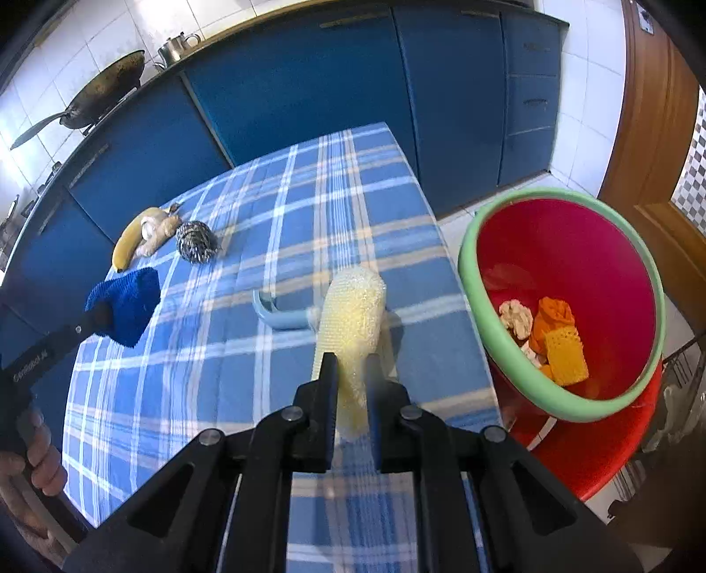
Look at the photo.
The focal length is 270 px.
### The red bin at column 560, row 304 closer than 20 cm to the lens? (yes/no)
No.

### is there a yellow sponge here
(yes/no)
Yes.

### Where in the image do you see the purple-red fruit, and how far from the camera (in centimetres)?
No purple-red fruit visible.

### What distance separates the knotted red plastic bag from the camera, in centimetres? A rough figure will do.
Not in view.

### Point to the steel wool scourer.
column 197, row 243

